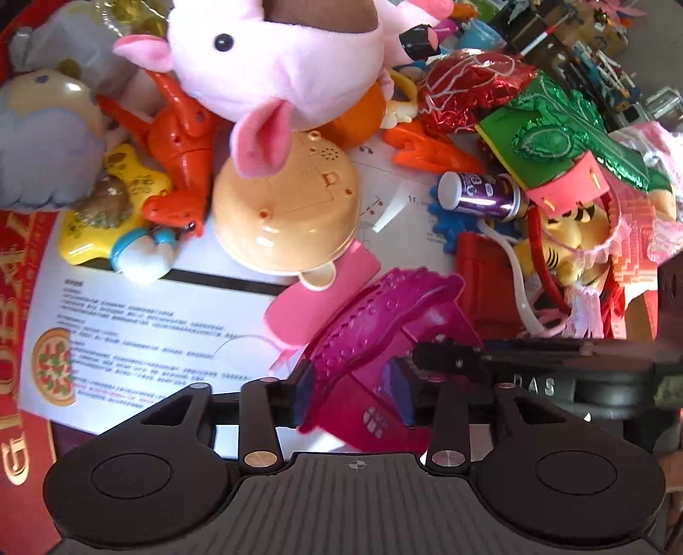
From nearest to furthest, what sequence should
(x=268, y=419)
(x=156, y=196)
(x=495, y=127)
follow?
(x=268, y=419) → (x=156, y=196) → (x=495, y=127)

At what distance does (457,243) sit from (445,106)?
0.463 ft

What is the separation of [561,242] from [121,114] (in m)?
0.411

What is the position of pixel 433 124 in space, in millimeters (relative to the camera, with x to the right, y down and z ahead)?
(83, -170, 289)

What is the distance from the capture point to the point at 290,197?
18.9cm

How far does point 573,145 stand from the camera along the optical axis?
200mm

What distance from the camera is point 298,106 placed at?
0.148 m

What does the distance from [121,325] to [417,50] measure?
0.949 ft

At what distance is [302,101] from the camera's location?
0.146 metres

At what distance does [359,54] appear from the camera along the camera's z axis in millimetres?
138

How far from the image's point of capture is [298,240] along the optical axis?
193 millimetres

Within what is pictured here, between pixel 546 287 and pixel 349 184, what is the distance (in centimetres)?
21.0

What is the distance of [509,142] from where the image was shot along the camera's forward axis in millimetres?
236

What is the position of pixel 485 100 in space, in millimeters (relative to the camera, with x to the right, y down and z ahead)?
(123, -175, 238)

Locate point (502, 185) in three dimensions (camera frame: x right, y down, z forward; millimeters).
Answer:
(149, -104, 281)

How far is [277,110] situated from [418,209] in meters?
0.198

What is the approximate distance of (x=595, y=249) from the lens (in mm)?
257

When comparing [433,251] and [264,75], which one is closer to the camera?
[264,75]

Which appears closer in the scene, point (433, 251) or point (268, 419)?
point (268, 419)

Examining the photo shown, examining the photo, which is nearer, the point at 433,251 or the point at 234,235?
the point at 234,235

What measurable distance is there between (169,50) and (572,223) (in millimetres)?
390

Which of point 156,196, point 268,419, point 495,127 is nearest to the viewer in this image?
point 268,419

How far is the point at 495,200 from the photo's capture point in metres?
0.281
